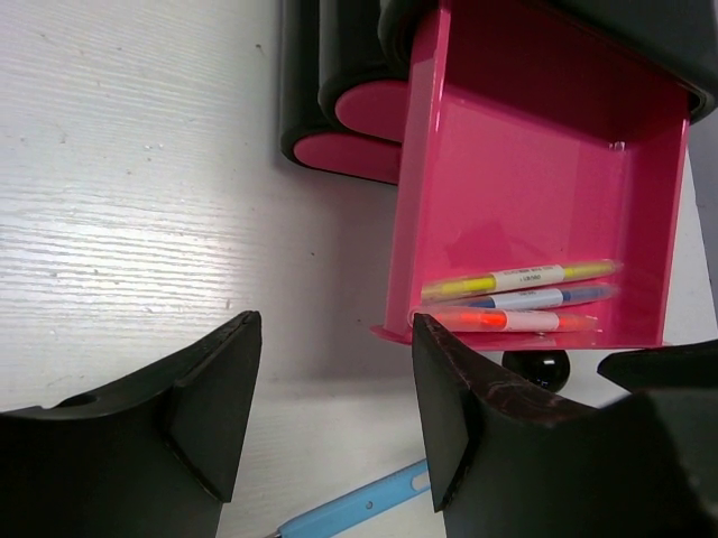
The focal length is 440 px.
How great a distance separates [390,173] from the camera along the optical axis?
1.006 feet

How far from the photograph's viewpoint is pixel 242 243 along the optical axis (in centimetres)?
27.6

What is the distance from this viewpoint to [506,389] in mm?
81

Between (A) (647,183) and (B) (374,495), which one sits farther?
(B) (374,495)

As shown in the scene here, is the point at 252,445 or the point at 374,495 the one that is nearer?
the point at 252,445

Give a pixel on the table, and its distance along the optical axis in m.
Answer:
(333, 336), 0.296 m

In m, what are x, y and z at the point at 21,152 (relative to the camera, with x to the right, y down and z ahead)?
(-0.172, -0.063, 0.228)

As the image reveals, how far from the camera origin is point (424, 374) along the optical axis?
12.2 cm

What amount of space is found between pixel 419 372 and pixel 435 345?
0.082 ft

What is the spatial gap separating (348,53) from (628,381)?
0.702 ft

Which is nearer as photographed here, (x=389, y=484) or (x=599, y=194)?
(x=599, y=194)

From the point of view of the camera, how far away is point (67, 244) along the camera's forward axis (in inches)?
9.10

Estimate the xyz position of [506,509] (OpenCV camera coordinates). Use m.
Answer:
(0.023, 0.035, 0.064)

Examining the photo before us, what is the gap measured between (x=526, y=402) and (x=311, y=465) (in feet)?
0.759

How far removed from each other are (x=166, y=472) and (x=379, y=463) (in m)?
0.245

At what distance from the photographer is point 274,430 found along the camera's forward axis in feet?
0.877

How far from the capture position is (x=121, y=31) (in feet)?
0.858

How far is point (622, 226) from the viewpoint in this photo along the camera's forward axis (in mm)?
255
